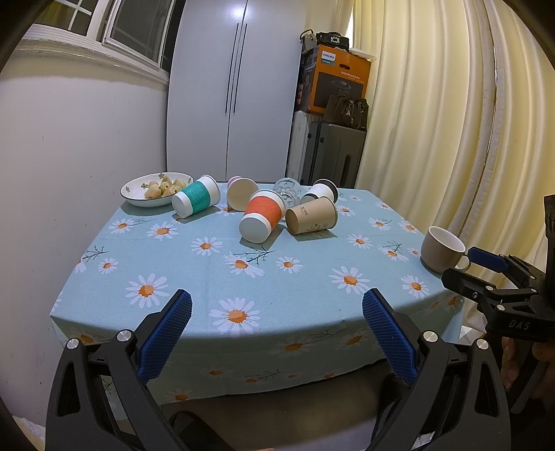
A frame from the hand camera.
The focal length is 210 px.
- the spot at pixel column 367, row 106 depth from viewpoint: 47.6 inches
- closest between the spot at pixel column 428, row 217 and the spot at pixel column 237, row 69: the spot at pixel column 428, row 217
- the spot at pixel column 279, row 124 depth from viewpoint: 62.0 inches
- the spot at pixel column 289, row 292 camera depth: 11.4 inches
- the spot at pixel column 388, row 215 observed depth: 22.7 inches
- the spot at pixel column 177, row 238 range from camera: 14.4 inches
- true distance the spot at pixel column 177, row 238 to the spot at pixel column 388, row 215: 21.9 inches
